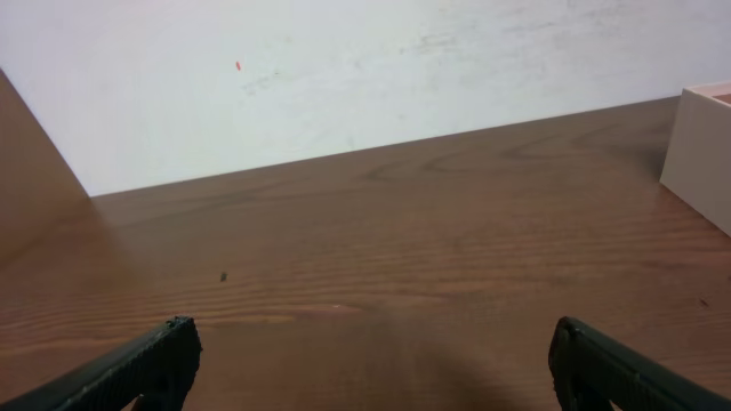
Estimate how far from the lens point [533, 103] is. Roughly is fine. Answer in a sentence.
Answer: The distance between the lens and point [533, 103] is 569 mm.
Which one's further back, point [334, 33] or point [603, 386]? Answer in a sentence.
Answer: Of point [334, 33] and point [603, 386], the one sitting further away is point [334, 33].
Between point [609, 215] and point [206, 236], how much farther out is the latter? Roughly is fine. Answer in a sentence.
Answer: The distance from the camera to point [206, 236] minus the distance to point [609, 215] comes out to 112 mm.
Depth of point [88, 70] from the viewer? Roughly is fine. Answer in a sentence.
Answer: The range from the camera to point [88, 70] is 556 mm.
Depth estimate for point [692, 156], please. Roughly is fine. Answer in a sentence.
Answer: The camera is separated from point [692, 156] by 341 mm.
distance point [533, 103] and point [692, 156]
Roughly is fine. Answer in a sentence.
Answer: Taking depth into account, point [533, 103] and point [692, 156] are 259 mm apart.
need distance point [88, 70] to point [206, 236]
Roughly is fine. Answer in a sentence.
Answer: The distance separating point [88, 70] and point [206, 236] is roughly 335 mm.
